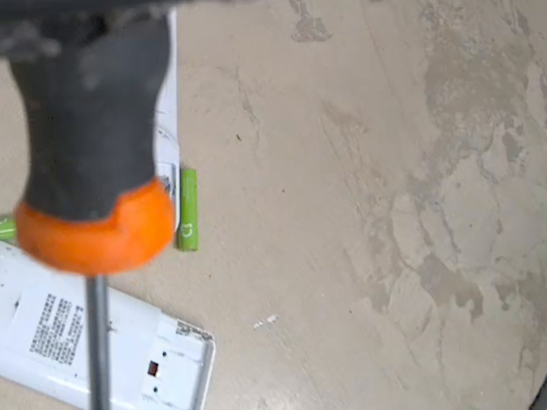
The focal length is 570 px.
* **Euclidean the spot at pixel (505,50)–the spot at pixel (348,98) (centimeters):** 16.6
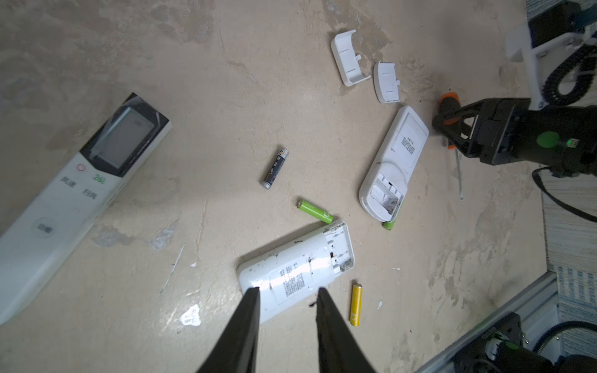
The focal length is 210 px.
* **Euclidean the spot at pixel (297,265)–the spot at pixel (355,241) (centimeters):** 8.9
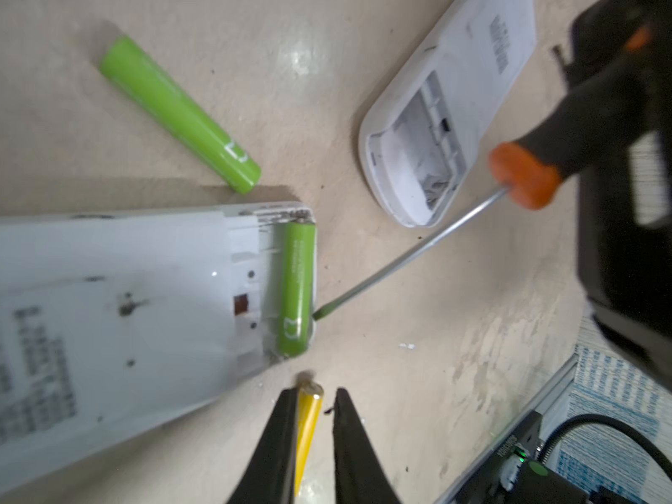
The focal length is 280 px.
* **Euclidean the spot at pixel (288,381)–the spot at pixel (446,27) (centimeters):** 15.4
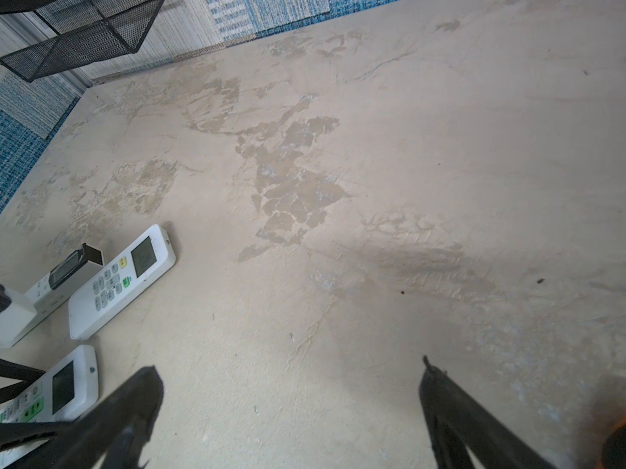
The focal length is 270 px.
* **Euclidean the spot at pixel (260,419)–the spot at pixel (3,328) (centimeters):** 20.2
